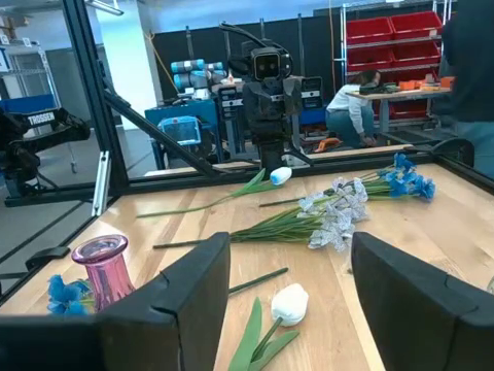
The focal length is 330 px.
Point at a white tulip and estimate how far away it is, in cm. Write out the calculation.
Location: (291, 298)
Edge pixels: (285, 326), (292, 284)
Size in the image = √((292 - 285)² + (326 - 284)²) = 43 px
Real size ≈ 4.1 cm
Distance = focal length · real size / size in the image = 330 · 4.1 / 43 = 31.5 cm
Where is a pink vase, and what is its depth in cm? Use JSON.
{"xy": [99, 253], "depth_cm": 21.5}
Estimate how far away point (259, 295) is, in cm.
38.2
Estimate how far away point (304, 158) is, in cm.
77.2
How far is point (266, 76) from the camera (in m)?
0.590
